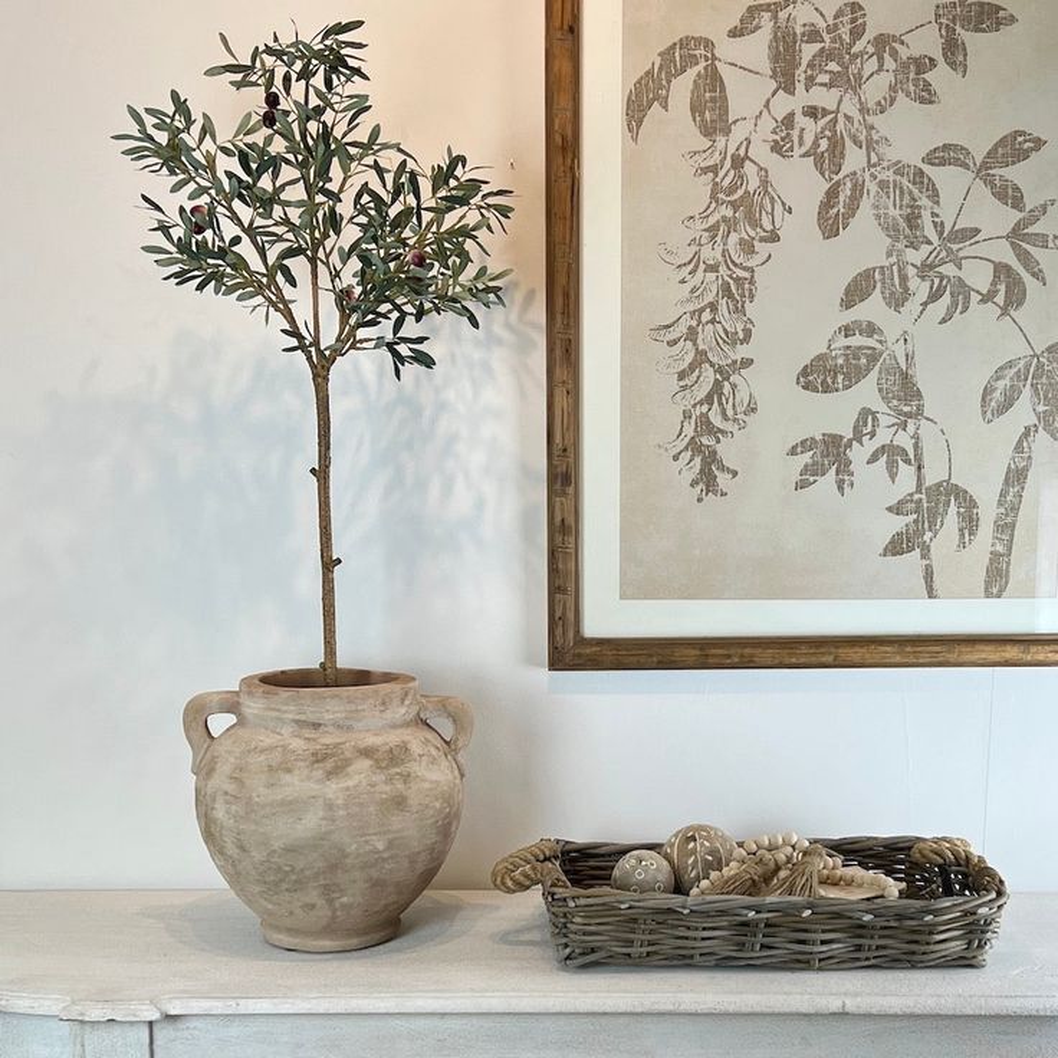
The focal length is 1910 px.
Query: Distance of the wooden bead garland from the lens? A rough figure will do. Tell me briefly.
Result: Looks like 6 feet.
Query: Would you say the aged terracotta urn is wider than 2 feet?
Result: No.
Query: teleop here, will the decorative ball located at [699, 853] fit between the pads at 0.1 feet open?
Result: No.
